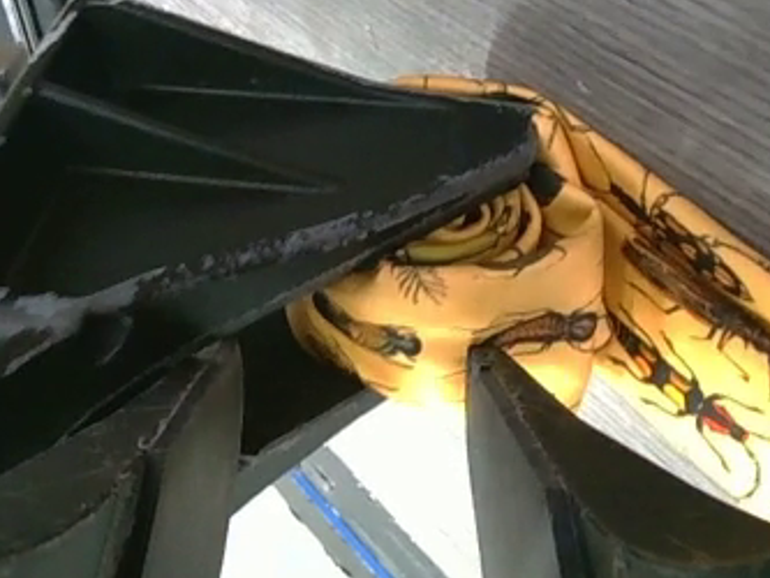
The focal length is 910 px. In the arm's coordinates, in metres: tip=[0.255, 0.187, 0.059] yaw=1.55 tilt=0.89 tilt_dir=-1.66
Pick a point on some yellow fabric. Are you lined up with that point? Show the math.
Yellow fabric: at (588, 271)
Where the gripper would land if lowered vertically: (554, 229)
Error right in the picture: about 0.017 m
Error up in the picture: about 0.010 m (as if seen from straight overhead; perspective puts the point's pixel below the landing spot)
Picture right, in the arm's axes = (cos(yaw), sin(yaw)) = (cos(1.55), sin(1.55)) = (0.021, 1.000)
Picture up, in the arm's axes = (-sin(yaw), cos(yaw)) = (-1.000, 0.021)
Move = error right * picture right + error up * picture up = 0.017 * (0.021, 1.000) + 0.010 * (-1.000, 0.021) = (-0.010, 0.017) m
New position = tip + move = (0.255, 0.187) + (-0.010, 0.017) = (0.245, 0.204) m
Distance to move = sqrt((-0.010)^2 + 0.017^2) = 0.01972 m
Lined up (within 0.02 m)? 0.01972 < 0.02, so yes
